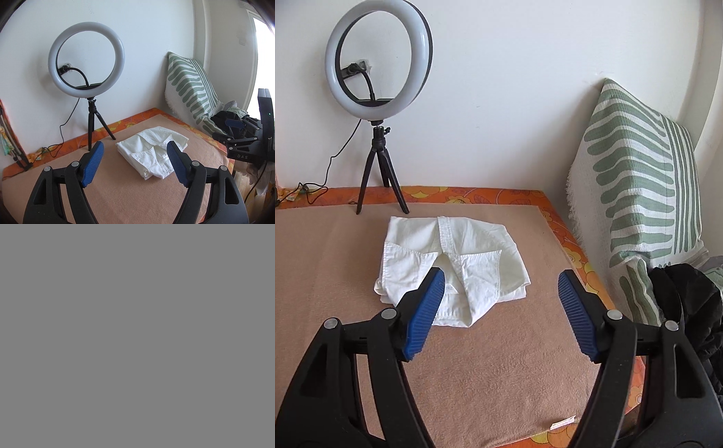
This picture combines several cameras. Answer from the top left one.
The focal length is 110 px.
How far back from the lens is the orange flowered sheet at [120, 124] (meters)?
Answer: 0.581 meters
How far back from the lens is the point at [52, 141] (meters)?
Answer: 0.375 meters
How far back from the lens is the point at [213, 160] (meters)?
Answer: 0.341 meters
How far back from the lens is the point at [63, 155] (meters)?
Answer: 0.356 meters
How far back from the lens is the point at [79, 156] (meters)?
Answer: 0.365 meters
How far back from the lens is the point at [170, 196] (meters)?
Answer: 0.242 meters
